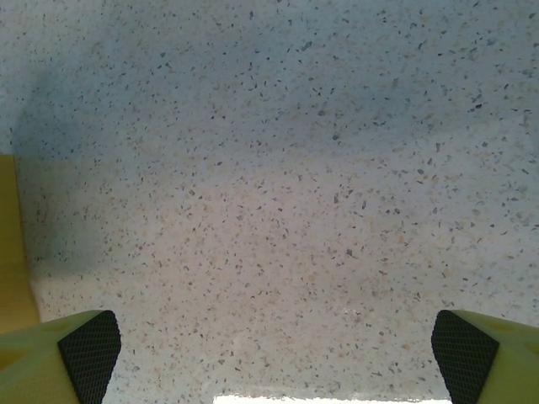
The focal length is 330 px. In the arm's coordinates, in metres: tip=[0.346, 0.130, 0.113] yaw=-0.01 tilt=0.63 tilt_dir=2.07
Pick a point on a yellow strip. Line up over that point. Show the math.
Yellow strip: at (10, 244)
Going straight down, the gripper lands at: (335, 278)
Gap right in the image ≈ -0.271 m
Gap up in the image ≈ 0.018 m
Image right, in the arm's axes = (cos(yaw), sin(yaw)) = (cos(-0.01), sin(-0.01)) = (1.000, -0.010)
Image up, in the arm's axes = (-sin(yaw), cos(yaw)) = (0.010, 1.000)
Move = gap right × image right + gap up × image up = -0.271 × (1.000, -0.010) + 0.018 × (0.010, 1.000) = (-0.271, 0.021) m
Goal = tip + move = (0.346, 0.130) + (-0.271, 0.021) = (0.075, 0.151) m
Distance to move = √((-0.271)² + 0.021²) = 0.272 m
Lined up before the move (within 0.02 m)? 0.272 ≥ 0.02, so no
